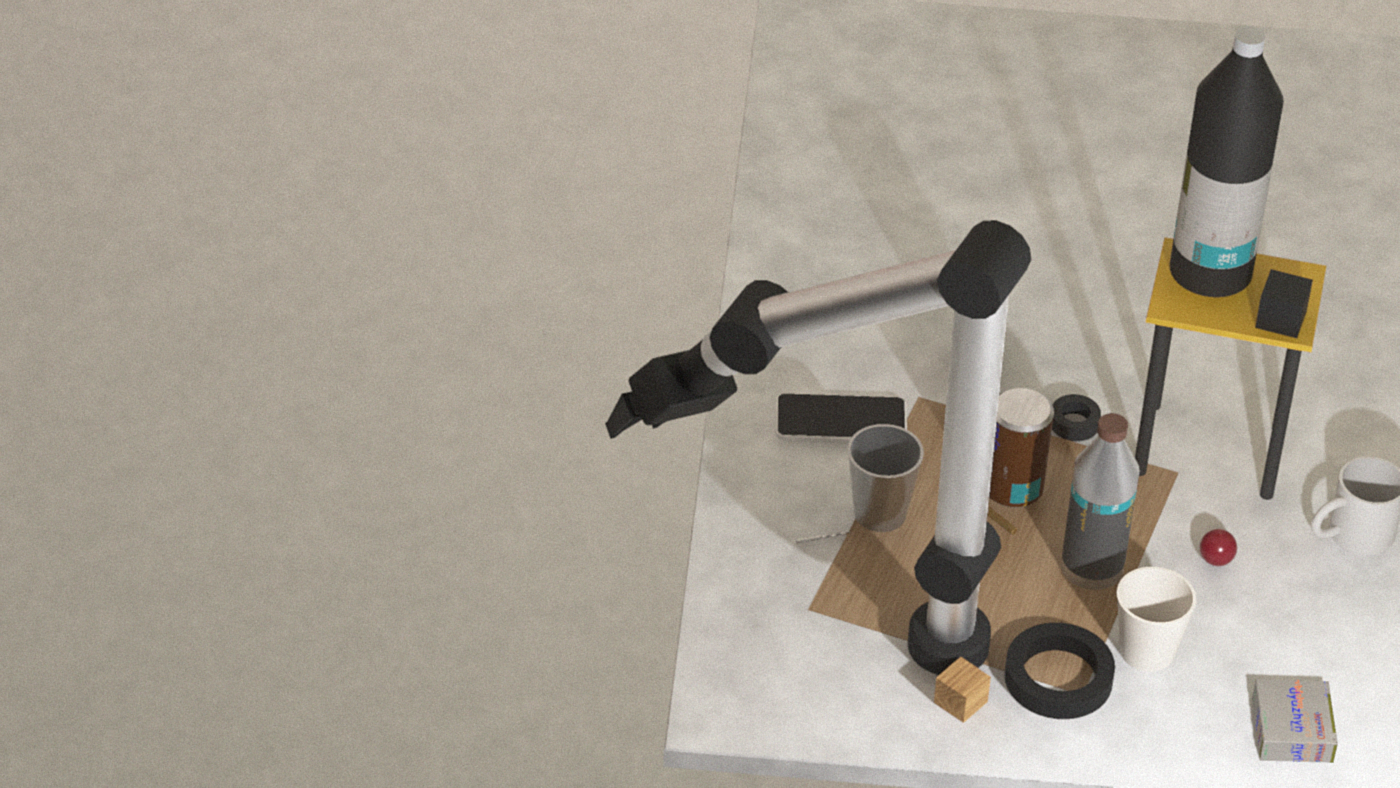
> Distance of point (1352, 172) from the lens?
415 cm
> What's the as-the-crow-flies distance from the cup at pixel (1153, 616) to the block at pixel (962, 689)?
24 cm
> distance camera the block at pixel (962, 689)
349 cm
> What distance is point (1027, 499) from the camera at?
372 cm
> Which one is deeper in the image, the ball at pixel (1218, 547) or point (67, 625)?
Point (67, 625)
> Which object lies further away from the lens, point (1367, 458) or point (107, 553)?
Point (107, 553)
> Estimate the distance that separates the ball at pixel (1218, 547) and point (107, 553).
184 cm
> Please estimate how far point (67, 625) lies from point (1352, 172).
185 cm
